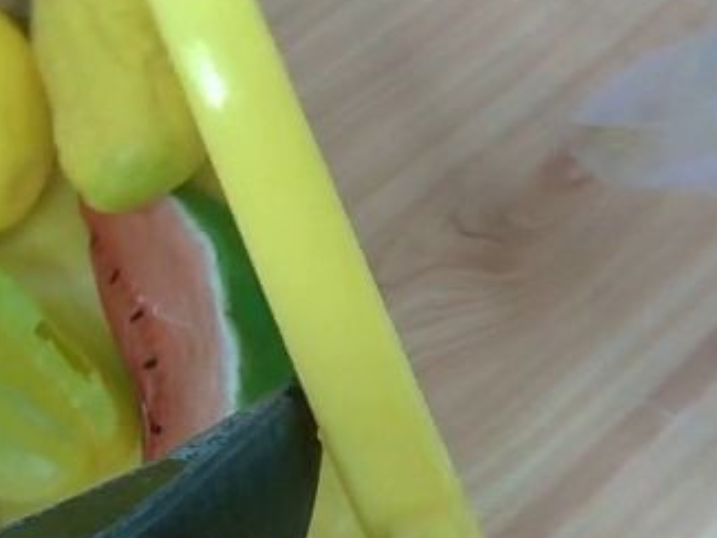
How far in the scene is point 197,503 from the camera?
10.6cm

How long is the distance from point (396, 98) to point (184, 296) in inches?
6.67

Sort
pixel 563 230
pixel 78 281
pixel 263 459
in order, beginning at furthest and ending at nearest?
1. pixel 563 230
2. pixel 78 281
3. pixel 263 459

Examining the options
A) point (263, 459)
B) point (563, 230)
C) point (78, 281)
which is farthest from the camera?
point (563, 230)

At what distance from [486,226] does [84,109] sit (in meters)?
0.163

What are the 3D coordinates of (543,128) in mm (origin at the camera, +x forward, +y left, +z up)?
(378, -74, 56)

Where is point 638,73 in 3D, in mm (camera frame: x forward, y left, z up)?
(378, -114, 81)

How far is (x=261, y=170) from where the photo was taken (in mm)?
137

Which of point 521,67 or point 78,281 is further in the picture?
point 521,67

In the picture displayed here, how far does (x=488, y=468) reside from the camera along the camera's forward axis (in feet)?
1.159

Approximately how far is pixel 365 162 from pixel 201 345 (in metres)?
0.159

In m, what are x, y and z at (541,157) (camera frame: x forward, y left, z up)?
(0.376, -0.073, 0.045)

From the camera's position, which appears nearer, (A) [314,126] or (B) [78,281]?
(B) [78,281]

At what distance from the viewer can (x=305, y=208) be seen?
0.444 feet

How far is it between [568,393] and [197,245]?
16.6cm

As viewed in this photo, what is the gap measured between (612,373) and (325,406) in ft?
0.803

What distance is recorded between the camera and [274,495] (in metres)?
0.130

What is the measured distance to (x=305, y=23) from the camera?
1.316 feet

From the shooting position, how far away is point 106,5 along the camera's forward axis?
268 mm

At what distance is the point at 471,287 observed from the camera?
0.369 meters

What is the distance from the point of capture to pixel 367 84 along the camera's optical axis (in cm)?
39.2

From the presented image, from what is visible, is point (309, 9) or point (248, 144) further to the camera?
point (309, 9)
